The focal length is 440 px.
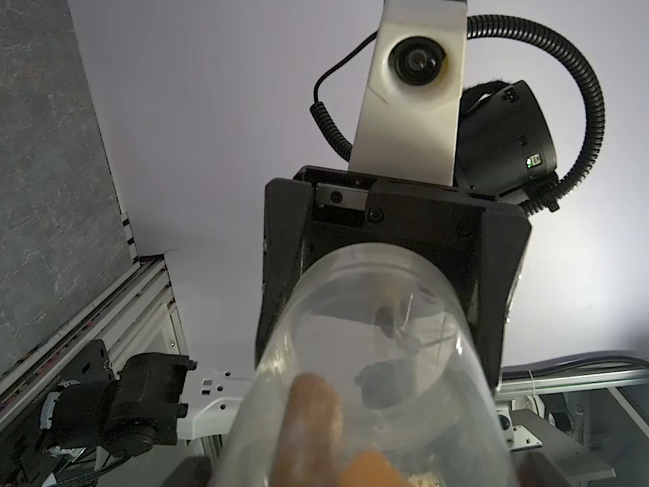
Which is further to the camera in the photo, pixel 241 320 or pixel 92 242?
pixel 241 320

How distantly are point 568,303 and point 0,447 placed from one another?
0.786 meters

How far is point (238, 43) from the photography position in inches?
25.16

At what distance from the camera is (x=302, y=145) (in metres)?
0.685

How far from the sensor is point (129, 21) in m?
0.629

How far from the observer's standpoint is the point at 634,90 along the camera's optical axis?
62.6cm

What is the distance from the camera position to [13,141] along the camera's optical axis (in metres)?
0.467

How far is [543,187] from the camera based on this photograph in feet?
0.788

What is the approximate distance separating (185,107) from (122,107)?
3.61 inches

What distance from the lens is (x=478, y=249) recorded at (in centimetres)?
16.4

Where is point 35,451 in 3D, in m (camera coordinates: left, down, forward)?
(0.278, 0.187, 0.451)

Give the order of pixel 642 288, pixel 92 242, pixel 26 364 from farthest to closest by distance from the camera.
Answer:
pixel 642 288 → pixel 92 242 → pixel 26 364

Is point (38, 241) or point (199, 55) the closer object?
point (38, 241)

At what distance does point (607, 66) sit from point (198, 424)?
0.700 metres

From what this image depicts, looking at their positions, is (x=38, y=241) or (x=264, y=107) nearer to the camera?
(x=38, y=241)

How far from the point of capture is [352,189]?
172mm

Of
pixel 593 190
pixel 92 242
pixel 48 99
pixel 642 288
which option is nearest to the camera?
pixel 48 99

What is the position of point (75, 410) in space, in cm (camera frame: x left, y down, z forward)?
(24.7, 15.6, 46.3)

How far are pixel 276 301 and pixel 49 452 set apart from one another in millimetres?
470

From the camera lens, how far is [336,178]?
0.174 metres

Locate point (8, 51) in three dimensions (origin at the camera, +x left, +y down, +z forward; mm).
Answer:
(323, -185, 468)

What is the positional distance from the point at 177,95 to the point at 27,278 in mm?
321

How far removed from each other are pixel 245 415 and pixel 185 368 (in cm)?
41.5
